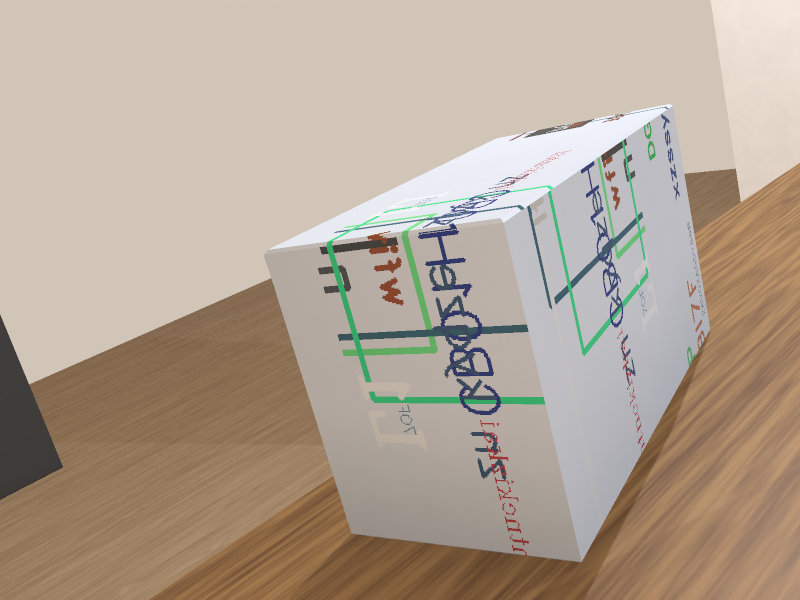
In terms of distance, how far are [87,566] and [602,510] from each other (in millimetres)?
2335

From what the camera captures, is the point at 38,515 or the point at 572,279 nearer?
the point at 572,279

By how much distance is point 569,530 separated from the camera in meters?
0.172

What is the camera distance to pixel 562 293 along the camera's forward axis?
0.174m

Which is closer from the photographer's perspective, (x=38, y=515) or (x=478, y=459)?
(x=478, y=459)

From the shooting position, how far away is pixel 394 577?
0.612 ft

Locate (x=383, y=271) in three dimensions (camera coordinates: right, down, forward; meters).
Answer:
(-0.003, -0.006, 0.172)

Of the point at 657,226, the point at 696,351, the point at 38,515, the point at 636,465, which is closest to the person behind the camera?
the point at 636,465

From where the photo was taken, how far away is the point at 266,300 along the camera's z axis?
15.536ft

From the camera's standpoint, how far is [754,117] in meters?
1.734

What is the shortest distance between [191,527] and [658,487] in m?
2.272

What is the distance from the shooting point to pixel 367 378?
0.186m

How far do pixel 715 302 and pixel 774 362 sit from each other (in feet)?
0.197

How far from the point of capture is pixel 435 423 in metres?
0.180

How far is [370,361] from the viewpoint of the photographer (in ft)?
0.602

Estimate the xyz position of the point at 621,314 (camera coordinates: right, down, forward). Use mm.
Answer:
(55, 4, 203)

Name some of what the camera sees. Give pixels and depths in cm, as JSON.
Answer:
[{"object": "box", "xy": [500, 334], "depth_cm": 16.3}]

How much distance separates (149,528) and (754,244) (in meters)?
2.288
